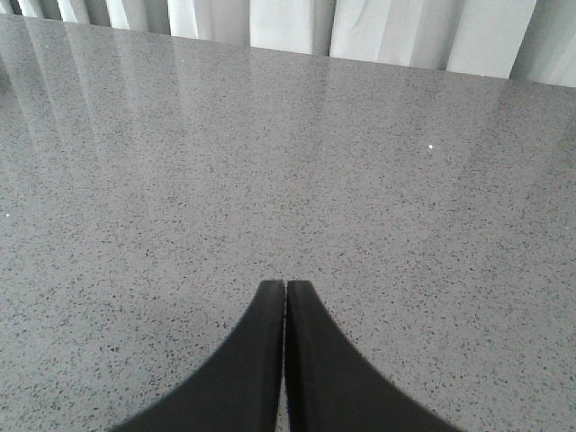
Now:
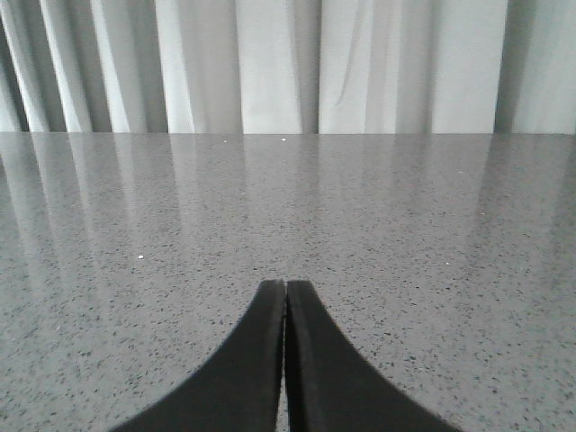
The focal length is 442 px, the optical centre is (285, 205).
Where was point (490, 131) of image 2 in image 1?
[506, 77]
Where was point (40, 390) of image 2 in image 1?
[82, 386]
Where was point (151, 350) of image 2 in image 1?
[167, 352]
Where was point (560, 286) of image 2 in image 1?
[511, 313]
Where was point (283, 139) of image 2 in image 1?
[292, 63]
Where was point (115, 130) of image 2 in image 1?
[114, 26]
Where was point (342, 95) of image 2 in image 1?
[360, 19]
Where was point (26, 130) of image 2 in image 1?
[18, 13]
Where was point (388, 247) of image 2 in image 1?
[375, 247]
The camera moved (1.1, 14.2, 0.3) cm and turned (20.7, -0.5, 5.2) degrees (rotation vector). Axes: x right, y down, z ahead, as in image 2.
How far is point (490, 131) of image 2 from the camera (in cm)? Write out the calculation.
In image 1: (506, 77)
Lens distortion: small
With the camera's turn undone = (506, 77) rotated by (-20.7, 0.5, -5.2) degrees = (496, 221)
Parallax in y = 221 - 131 = 90 px
Pixels from centre = 221 - 205 = 16 px
Depth = (focal length × move down - pixels from centre × move ahead) / parallax = (442 × 14.2 - 16 × 0.3) / 90 = (6276.4 - 4.8) / 90 = 6271.6 / 90 = 69.7 cm
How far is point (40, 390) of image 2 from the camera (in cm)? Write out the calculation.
In image 1: (82, 386)
Lens distortion: small
With the camera's turn undone = (82, 386) rotated by (-20.7, 0.5, -5.2) degrees = (62, 640)
Parallax in y = 640 - 390 = 250 px
Pixels from centre = 640 - 205 = 435 px
Depth = (focal length × move down - pixels from centre × move ahead) / parallax = (442 × 14.2 - 435 × 0.3) / 250 = (6276.4 - 130.5) / 250 = 6145.9 / 250 = 24.6 cm
